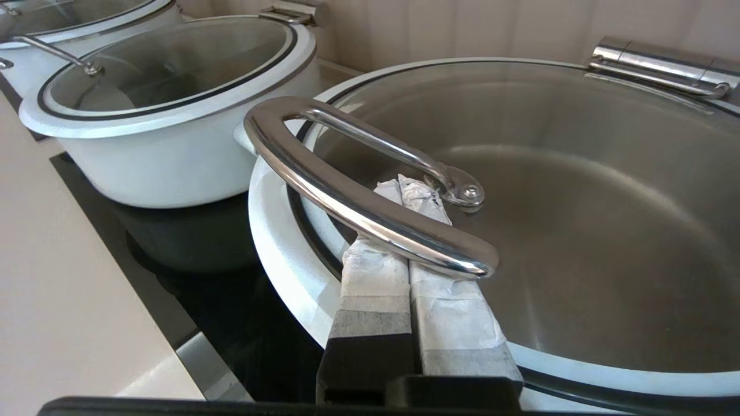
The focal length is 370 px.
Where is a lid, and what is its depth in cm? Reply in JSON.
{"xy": [599, 156], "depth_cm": 29.9}
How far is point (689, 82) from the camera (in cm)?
27.7
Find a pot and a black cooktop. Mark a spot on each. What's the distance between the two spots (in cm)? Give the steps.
Pot: at (140, 117), depth ≈ 33.0 cm
Black cooktop: at (181, 249), depth ≈ 36.3 cm
Gap across the image ≈ 12.5 cm
Depth gap = 36.3 − 33.0 = 3.3 cm
Total distance = √(gap across the image² + depth gap²) = √(12.5² + 3.3²) = 12.9 cm
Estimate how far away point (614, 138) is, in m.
0.293
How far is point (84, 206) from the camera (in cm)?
43.5
